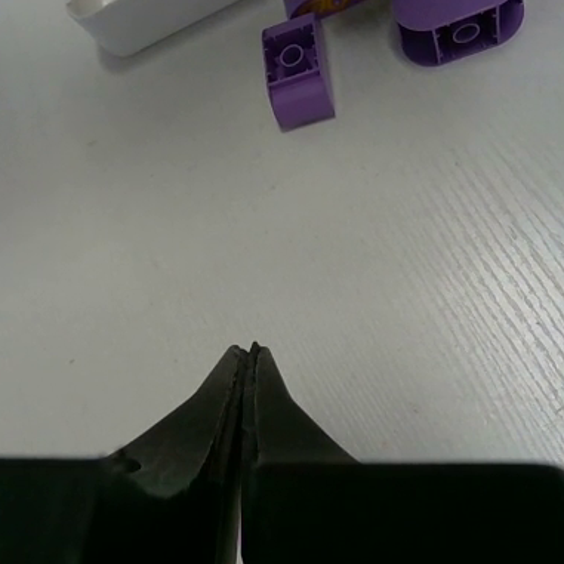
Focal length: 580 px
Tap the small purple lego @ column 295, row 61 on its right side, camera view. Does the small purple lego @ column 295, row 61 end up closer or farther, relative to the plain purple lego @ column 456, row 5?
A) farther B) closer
A
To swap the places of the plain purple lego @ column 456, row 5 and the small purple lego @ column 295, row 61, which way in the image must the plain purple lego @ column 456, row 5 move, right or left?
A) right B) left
B
